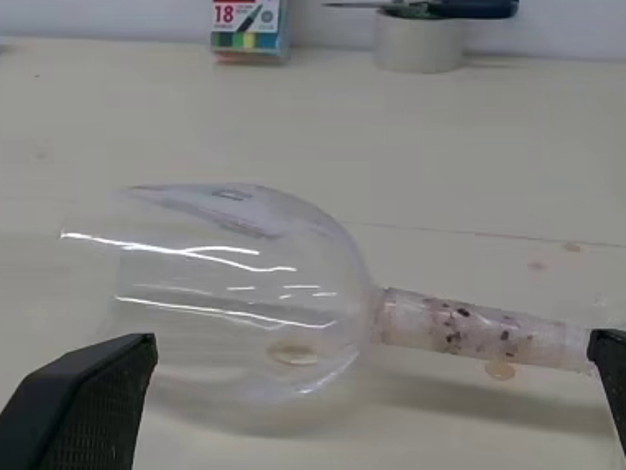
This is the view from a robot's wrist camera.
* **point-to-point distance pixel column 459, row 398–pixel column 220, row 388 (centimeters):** 7.9
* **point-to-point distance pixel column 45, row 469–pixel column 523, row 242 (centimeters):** 28.7
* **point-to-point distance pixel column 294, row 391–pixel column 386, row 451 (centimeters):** 3.7
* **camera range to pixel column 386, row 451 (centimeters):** 19.2
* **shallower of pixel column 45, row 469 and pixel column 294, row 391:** pixel column 45, row 469
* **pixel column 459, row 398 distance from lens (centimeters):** 21.0
